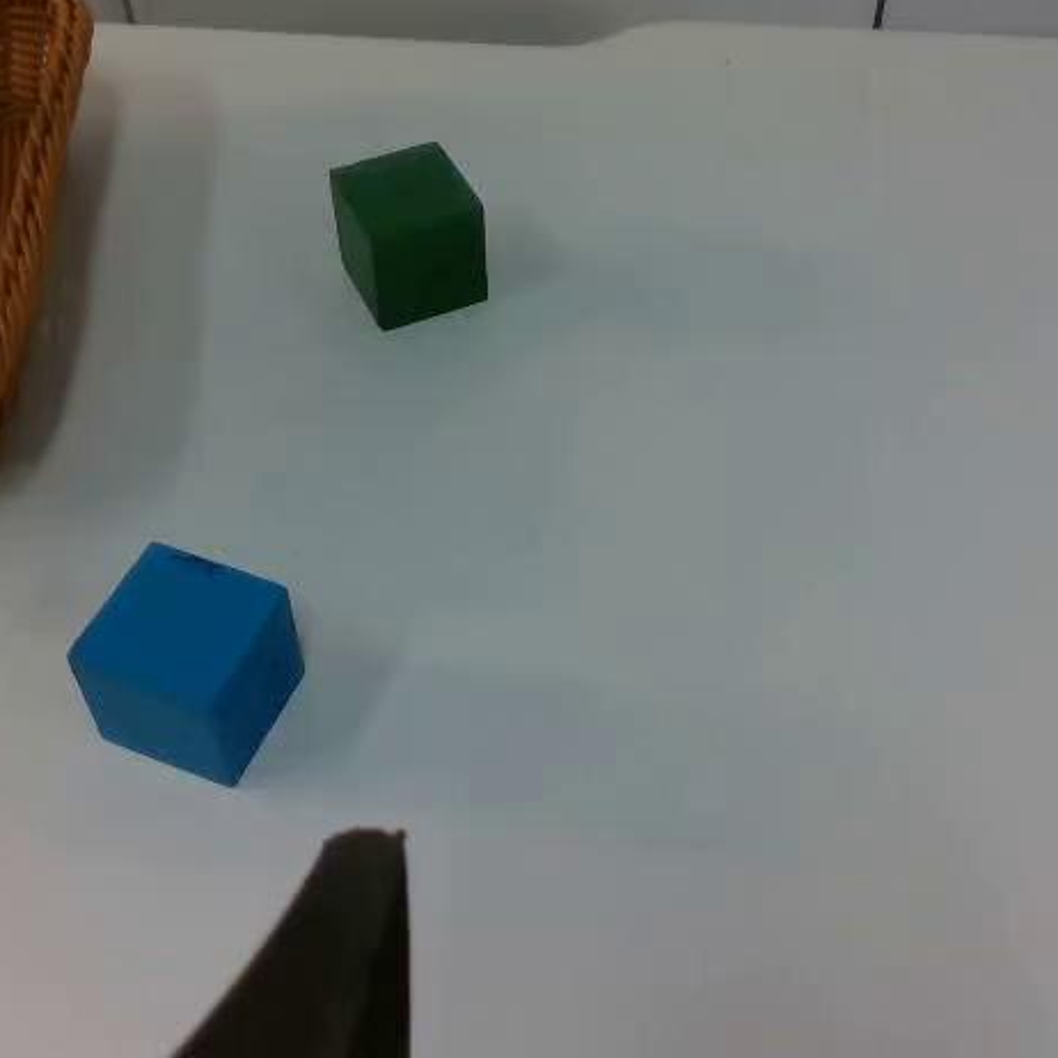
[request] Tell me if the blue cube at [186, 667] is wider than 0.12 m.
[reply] no
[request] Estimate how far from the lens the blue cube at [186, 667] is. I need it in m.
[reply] 0.417 m
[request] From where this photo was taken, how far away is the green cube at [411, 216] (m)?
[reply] 0.544 m
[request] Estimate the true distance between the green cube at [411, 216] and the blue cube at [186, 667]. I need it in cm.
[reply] 21.7 cm
